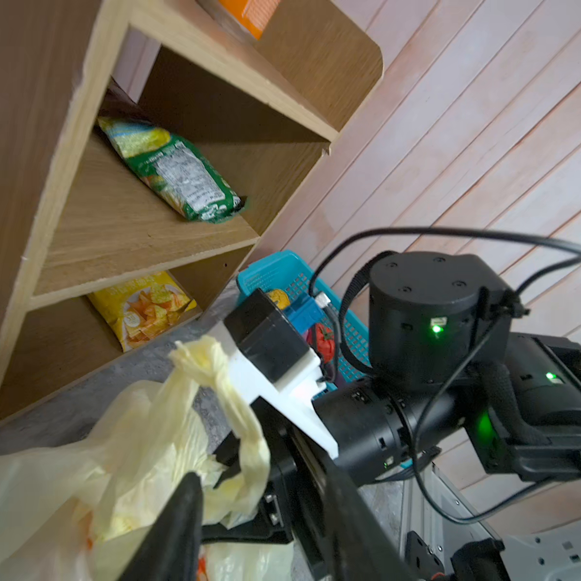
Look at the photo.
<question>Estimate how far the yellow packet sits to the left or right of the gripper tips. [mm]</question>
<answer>145 mm left, more or less.</answer>
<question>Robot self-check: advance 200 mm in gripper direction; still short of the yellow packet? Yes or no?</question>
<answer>yes</answer>
